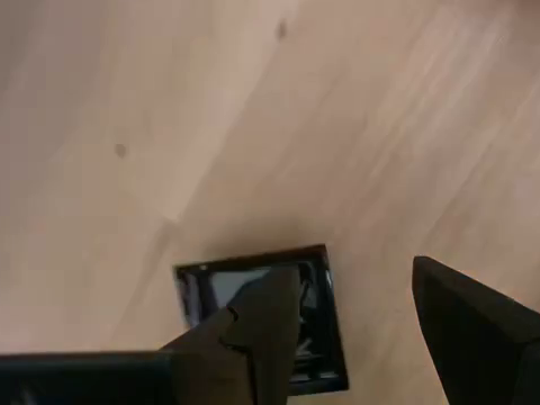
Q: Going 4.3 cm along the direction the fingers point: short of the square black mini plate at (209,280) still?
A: no
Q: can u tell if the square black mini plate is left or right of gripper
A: left
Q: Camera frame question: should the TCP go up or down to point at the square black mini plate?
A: Move the hand down.
